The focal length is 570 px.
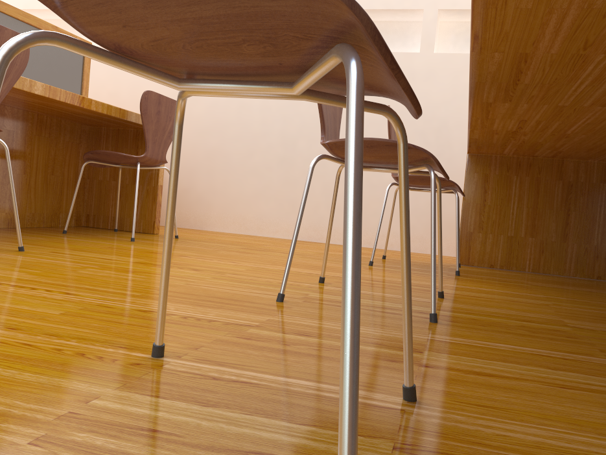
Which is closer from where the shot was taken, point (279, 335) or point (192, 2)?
point (192, 2)

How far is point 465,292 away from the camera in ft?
6.01

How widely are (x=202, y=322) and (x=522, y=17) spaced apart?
76 cm

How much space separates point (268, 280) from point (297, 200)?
1.99m

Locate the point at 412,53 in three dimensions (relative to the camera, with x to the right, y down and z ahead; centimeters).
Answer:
(67, -105, 347)

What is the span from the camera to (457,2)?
3397mm

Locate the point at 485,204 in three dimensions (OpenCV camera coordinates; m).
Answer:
(0.90, -0.12, 2.82)

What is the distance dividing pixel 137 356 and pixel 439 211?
1033mm

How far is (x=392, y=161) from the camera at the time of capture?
140cm

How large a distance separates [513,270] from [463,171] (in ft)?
2.69

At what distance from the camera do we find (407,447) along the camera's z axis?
1.91ft

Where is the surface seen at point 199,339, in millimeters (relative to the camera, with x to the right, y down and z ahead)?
(-169, 183, 949)

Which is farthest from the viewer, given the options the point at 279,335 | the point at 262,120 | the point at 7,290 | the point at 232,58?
the point at 262,120

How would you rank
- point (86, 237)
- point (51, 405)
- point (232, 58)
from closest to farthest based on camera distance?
point (232, 58), point (51, 405), point (86, 237)

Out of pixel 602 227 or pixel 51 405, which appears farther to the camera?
pixel 602 227

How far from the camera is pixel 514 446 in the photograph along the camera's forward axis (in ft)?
1.99

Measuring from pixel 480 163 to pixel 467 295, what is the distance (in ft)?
4.08

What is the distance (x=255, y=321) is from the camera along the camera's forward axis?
1121mm

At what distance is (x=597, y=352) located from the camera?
3.62 feet

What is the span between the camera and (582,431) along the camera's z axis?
669mm

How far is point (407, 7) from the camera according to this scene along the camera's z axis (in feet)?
11.4

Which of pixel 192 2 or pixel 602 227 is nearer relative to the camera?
pixel 192 2

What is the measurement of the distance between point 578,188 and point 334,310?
1897 millimetres
